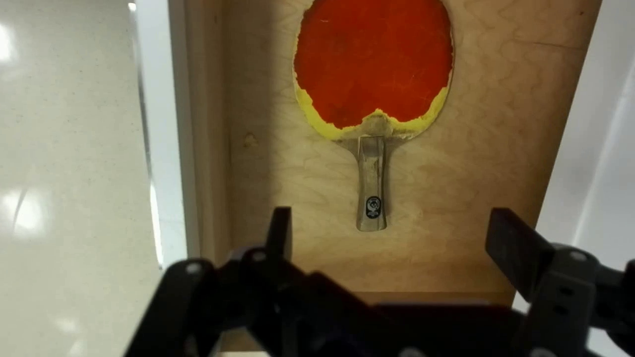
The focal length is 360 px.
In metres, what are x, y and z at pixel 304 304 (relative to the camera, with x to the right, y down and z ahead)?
(-0.004, 0.030, 0.087)

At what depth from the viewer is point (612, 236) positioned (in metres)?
0.258

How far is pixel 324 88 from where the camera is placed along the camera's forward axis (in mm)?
332

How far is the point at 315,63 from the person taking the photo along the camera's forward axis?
12.82 inches

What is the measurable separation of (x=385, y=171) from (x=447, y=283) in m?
0.170

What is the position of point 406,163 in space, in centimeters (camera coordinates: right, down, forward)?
(9.0, -1.7, 38.2)

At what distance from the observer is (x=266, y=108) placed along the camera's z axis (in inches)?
13.74

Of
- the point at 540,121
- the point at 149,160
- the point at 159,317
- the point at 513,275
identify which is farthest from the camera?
the point at 540,121

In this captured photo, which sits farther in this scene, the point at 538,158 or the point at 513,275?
the point at 538,158

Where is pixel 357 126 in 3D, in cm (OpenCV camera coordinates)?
(3.6, -5.2, 34.8)

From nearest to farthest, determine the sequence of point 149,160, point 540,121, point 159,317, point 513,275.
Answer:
point 159,317 → point 513,275 → point 149,160 → point 540,121

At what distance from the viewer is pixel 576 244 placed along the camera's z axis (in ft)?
0.895

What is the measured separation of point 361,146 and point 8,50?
32.2 centimetres

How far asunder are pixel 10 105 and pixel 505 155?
1.584 feet

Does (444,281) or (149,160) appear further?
(444,281)

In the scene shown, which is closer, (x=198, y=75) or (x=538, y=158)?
(x=198, y=75)

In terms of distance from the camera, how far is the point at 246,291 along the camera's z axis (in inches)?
4.45

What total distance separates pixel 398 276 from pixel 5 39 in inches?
17.68

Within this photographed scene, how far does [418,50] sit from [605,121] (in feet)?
0.503

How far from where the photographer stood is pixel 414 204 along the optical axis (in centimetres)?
40.1

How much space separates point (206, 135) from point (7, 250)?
304 mm

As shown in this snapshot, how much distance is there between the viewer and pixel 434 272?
1.428 ft

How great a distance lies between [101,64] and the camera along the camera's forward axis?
12.67 inches
